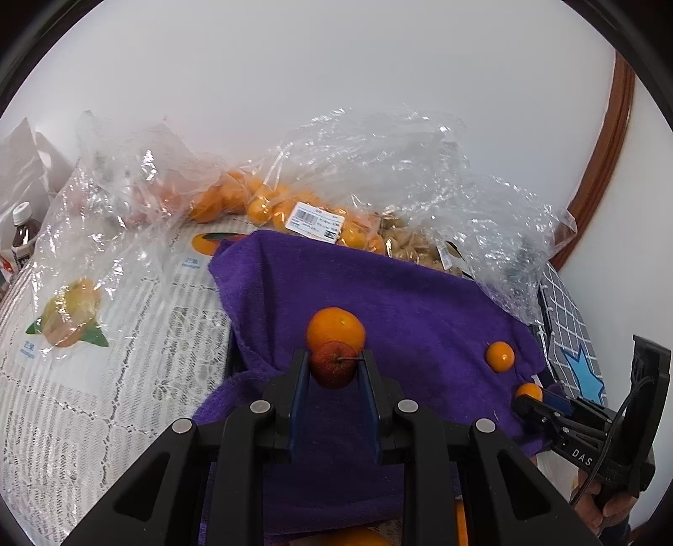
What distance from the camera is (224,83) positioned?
0.239 metres

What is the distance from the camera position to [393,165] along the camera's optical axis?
0.313 metres

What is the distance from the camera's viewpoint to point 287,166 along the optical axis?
27.7 cm

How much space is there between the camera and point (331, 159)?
0.291 m

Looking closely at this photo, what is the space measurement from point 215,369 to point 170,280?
9.1cm

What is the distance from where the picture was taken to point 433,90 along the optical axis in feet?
0.915

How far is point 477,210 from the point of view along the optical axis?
30.1 cm

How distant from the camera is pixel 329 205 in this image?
0.293 meters

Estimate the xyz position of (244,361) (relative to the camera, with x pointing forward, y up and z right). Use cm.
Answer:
(13.6, -4.0, -5.0)

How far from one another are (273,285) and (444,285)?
0.614 ft

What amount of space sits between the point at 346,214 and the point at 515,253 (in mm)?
247

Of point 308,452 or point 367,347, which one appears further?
point 367,347

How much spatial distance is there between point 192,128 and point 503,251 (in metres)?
0.475

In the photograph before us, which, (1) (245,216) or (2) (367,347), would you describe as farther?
(1) (245,216)

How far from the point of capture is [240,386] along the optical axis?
0.382ft

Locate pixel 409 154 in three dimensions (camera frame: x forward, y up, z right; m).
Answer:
(0.309, 0.188, 0.105)

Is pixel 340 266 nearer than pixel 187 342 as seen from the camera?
No

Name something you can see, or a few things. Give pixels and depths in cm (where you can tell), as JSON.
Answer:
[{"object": "orange", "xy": [336, 329], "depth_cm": 16.6}, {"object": "small red fruit", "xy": [334, 365], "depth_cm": 11.1}, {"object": "tabletop", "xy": [84, 403]}, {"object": "purple towel", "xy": [419, 302], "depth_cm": 26.7}]
